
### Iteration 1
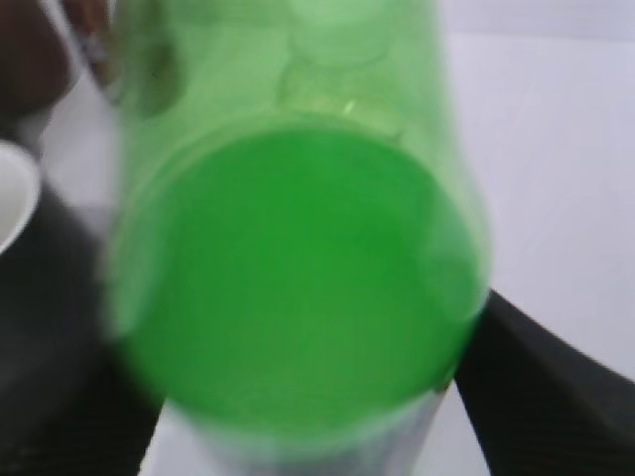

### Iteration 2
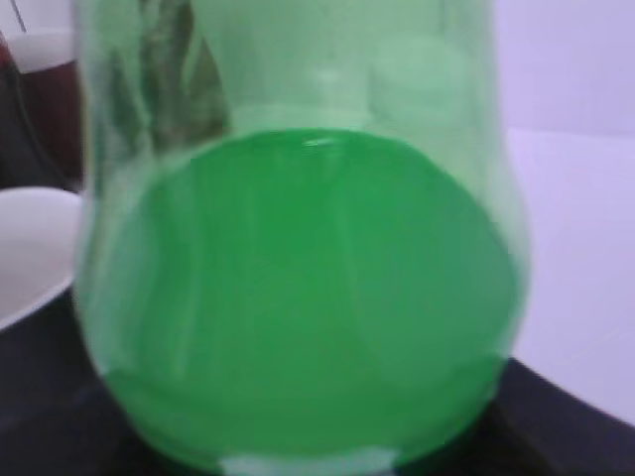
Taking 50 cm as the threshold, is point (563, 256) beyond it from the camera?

No

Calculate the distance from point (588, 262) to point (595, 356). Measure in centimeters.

About 5.7 cm

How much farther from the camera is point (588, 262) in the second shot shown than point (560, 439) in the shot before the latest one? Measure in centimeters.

17.5 cm

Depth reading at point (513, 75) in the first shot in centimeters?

About 30.8 cm

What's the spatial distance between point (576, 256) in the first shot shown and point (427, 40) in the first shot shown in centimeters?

About 18.8 cm

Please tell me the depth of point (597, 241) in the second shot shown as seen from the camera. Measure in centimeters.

About 25.8 cm

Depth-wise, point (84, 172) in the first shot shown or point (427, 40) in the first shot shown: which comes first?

Point (84, 172) in the first shot shown

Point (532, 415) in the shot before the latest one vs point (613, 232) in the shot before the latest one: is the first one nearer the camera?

Yes

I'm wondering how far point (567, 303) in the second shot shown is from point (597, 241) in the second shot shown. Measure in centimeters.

About 5.1 cm

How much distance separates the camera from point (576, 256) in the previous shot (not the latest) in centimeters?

About 22.6 cm

